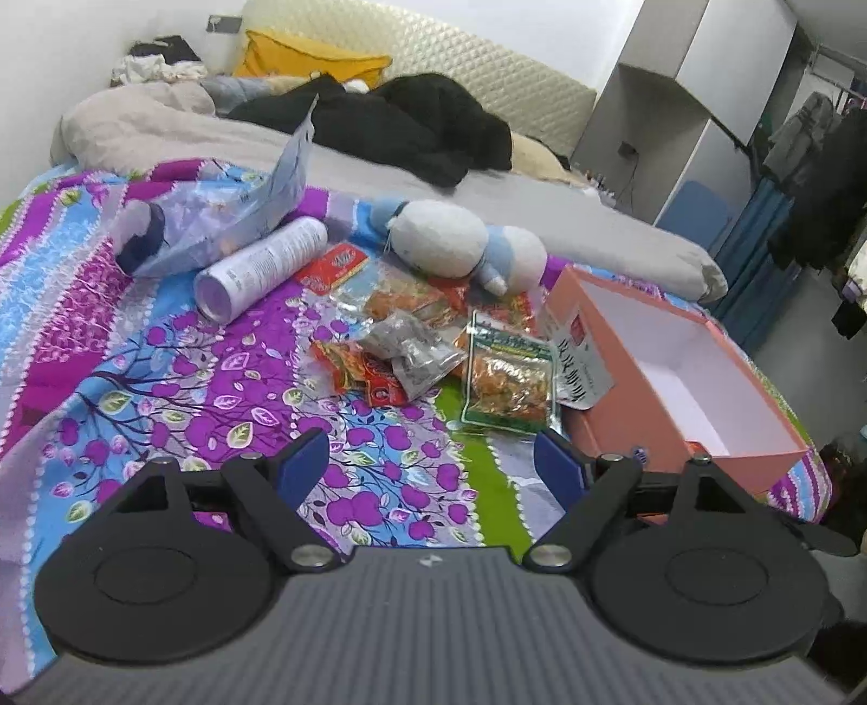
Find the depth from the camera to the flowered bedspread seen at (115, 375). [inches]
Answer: 9.5 in
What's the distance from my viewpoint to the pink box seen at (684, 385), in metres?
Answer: 0.625 m
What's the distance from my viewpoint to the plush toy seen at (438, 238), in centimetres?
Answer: 52.1 cm
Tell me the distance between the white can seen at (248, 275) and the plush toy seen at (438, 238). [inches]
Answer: 9.8 in
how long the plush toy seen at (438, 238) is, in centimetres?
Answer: 26.7 cm
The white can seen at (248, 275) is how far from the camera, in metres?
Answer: 0.377 m
